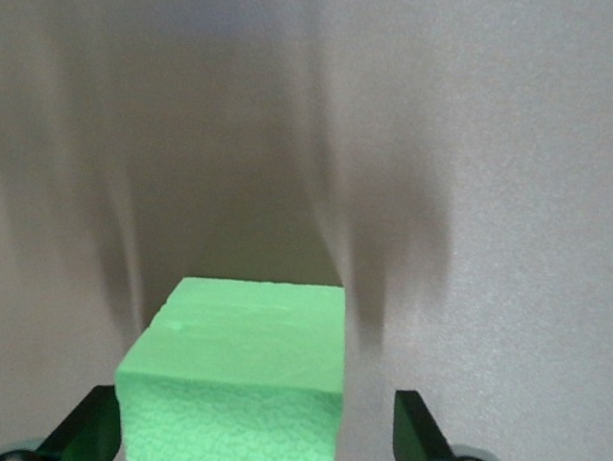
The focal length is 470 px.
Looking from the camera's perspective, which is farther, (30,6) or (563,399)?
(563,399)

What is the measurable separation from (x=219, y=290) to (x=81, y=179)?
6.5 centimetres

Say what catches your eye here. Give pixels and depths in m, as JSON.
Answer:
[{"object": "green block", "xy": [236, 406], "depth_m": 0.113}]

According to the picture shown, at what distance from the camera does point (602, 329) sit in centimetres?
16.1

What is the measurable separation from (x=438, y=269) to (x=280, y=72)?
83 mm

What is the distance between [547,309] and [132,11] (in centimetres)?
16.9

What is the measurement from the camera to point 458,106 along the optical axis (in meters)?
0.146

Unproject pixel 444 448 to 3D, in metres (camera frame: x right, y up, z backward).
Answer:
(0.034, -0.054, -0.116)

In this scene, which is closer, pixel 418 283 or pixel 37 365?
pixel 418 283

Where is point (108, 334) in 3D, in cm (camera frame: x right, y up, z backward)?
(-7.9, -4.2, -18.2)

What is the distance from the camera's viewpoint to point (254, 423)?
114 mm

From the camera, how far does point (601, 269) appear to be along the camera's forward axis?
15.5cm

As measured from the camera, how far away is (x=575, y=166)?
0.483 feet

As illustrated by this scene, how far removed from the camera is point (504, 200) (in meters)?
0.152

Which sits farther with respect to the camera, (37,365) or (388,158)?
(37,365)

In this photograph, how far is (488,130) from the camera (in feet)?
0.481

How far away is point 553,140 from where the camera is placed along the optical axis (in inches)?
5.73

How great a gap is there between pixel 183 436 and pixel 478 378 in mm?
109
